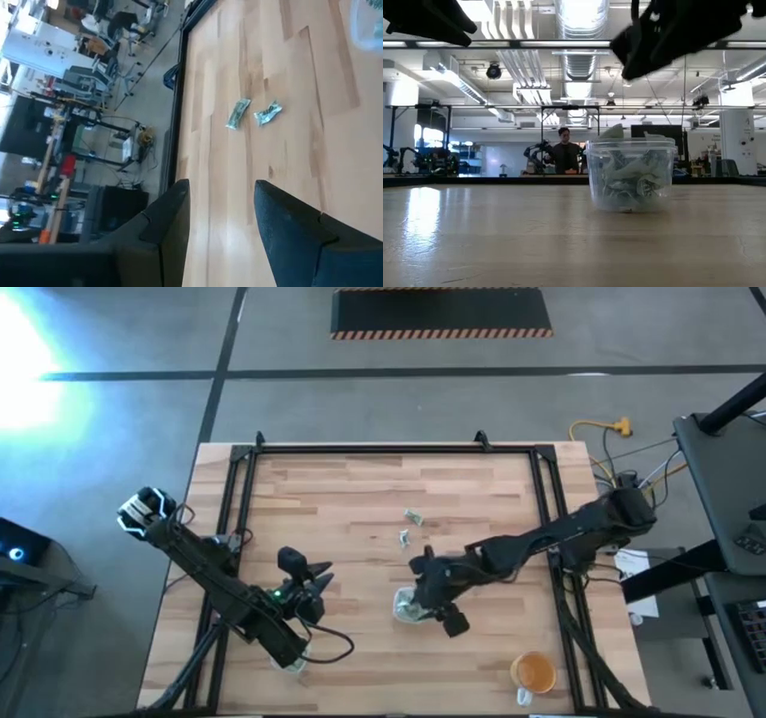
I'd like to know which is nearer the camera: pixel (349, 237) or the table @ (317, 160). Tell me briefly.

Pixel (349, 237) and the table @ (317, 160) differ in depth, and the closer of them is pixel (349, 237).

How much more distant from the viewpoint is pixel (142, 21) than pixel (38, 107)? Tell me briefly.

Pixel (142, 21) is farther from the camera than pixel (38, 107) by 1.23 m.

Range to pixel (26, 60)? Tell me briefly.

Pixel (26, 60) has a depth from the camera of 3.82 m.

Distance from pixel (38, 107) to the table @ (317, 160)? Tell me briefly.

The Euclidean distance from the table @ (317, 160) to pixel (38, 107) measures 3.42 m.

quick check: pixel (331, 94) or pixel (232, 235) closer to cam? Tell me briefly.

For pixel (331, 94) versus pixel (232, 235), closer to the camera is pixel (331, 94).

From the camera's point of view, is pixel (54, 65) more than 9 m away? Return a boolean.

False

